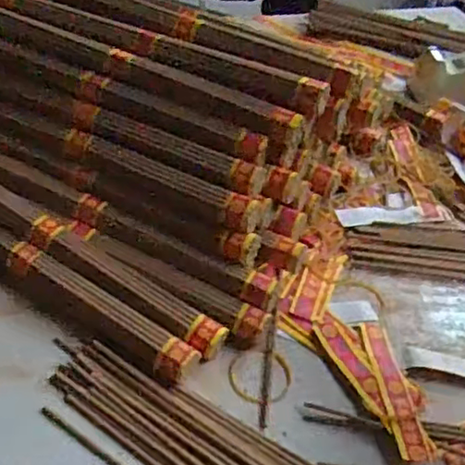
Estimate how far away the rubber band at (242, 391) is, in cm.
44.5
